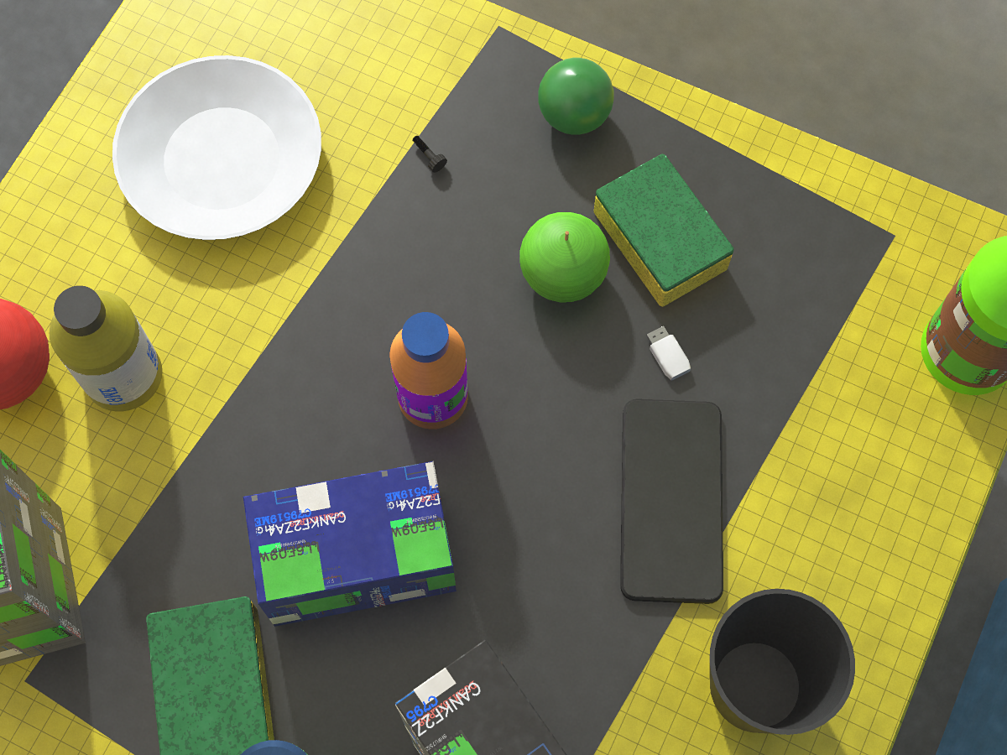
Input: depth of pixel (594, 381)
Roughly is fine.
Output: That's 107 cm.
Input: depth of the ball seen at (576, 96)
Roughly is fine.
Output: That's 109 cm.
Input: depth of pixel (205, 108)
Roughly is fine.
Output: That's 114 cm.
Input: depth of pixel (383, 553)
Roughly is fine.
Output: That's 95 cm.
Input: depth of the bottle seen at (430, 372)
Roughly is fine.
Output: That's 97 cm.
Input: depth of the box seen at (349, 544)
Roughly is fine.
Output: That's 95 cm.
